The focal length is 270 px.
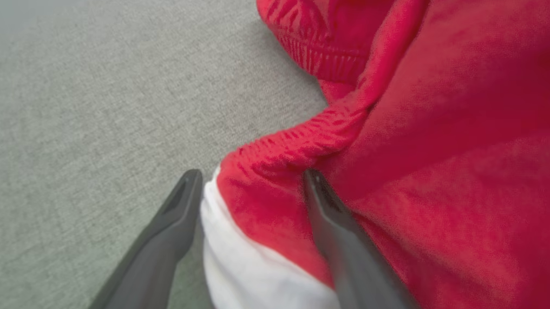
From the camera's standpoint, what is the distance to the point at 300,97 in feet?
0.418

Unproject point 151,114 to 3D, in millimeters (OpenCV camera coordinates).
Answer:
(-58, -19, 122)

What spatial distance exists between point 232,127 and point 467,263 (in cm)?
9.6

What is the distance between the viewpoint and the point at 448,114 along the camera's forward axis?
0.251ft

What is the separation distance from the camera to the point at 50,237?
94 millimetres

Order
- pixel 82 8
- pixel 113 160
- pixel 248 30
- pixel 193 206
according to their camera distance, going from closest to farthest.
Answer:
1. pixel 193 206
2. pixel 113 160
3. pixel 248 30
4. pixel 82 8

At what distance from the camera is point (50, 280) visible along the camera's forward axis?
0.086 meters

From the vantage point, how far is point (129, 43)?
0.150 meters

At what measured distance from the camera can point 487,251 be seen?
7.7 centimetres

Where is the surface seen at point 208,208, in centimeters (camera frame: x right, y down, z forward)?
(-2.3, 1.9, 9.2)

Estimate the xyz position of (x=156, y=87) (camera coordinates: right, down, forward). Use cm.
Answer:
(-6.0, -3.4, 13.1)

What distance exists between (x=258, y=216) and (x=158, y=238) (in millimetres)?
37

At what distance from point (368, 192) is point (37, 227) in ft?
0.421

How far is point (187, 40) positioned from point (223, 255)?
122 millimetres

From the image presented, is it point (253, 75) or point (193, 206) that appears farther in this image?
point (253, 75)

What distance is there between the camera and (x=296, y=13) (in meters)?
0.116

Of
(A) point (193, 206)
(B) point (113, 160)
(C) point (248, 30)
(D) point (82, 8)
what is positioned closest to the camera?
(A) point (193, 206)

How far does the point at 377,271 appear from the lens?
0.064 metres

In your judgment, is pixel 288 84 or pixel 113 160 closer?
pixel 113 160

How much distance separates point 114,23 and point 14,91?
0.070 m

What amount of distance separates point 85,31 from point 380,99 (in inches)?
7.07

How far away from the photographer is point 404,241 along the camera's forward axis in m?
0.087

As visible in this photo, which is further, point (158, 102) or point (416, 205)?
point (158, 102)
